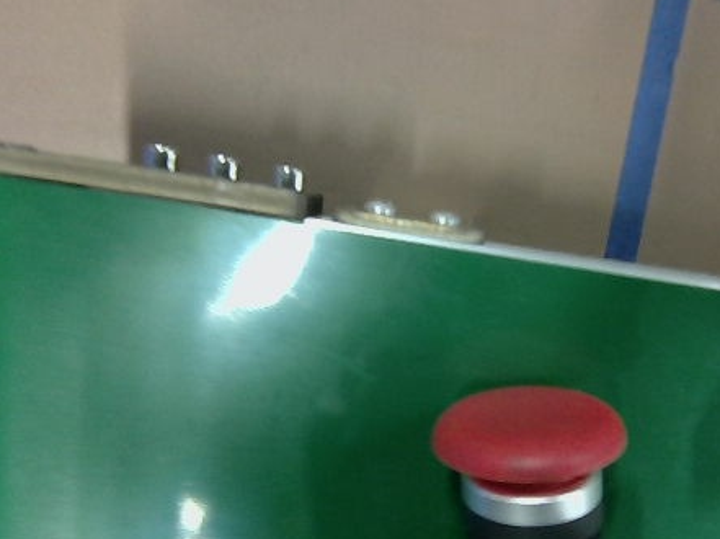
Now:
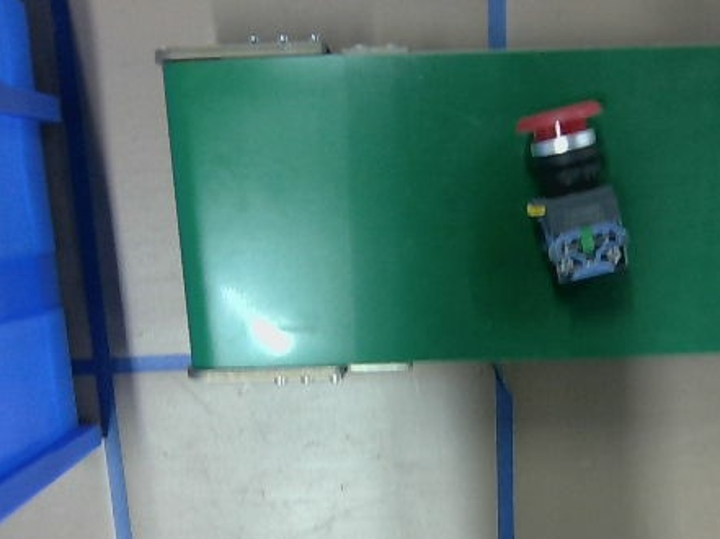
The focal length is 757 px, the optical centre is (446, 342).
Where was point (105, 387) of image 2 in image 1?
out of view
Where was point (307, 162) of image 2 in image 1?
[233, 420]
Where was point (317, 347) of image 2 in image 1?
out of view
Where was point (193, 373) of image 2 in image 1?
out of view
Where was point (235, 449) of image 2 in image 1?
out of view
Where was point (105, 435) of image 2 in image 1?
out of view
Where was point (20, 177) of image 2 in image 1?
out of view
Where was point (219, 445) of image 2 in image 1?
out of view
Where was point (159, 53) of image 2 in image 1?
out of view
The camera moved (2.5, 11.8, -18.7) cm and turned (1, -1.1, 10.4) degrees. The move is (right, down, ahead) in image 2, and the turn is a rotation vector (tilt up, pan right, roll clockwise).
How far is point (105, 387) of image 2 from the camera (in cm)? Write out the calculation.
Same point in image 1: out of view, so can't triangulate
Estimated depth ~ 45.7 cm
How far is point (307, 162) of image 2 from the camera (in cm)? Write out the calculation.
Same point in image 1: (233, 420)
Lens distortion: small
Corrected for the turn = (233, 420) rotated by (-1, 1.1, -10.4) degrees = (267, 469)
Parallax in y = 469 - 162 = 307 px
Pixels from centre = 469 - 342 = 127 px
Depth = (focal length * move down - pixels from centre * move ahead) / parallax = (757 * 11.8 - 127 * (-18.7)) / 307 = (8932.6 - (-2374.9)) / 307 = 11307.5 / 307 = 36.8 cm
